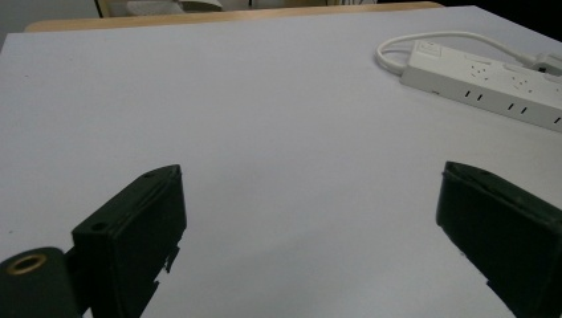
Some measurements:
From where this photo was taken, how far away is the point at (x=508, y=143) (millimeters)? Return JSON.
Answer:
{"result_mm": 275}
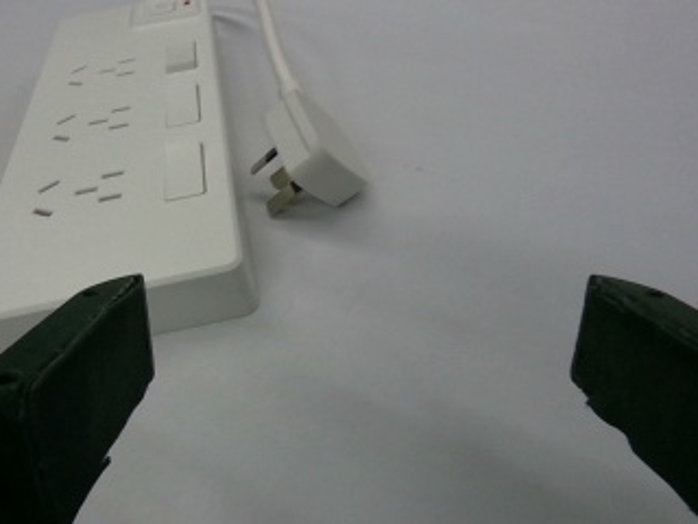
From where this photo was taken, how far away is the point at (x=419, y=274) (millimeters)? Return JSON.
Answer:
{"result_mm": 164}
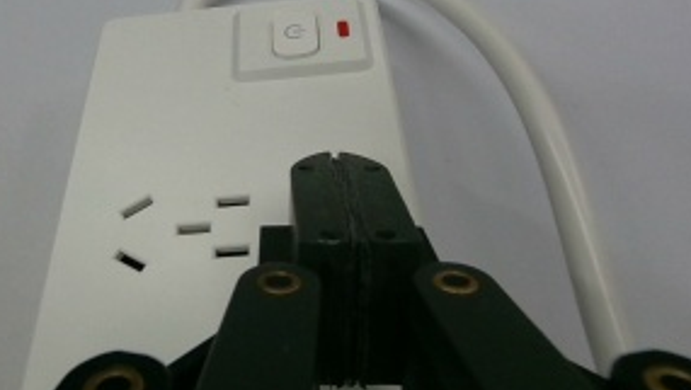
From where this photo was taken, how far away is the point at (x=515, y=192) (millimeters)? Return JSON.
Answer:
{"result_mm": 152}
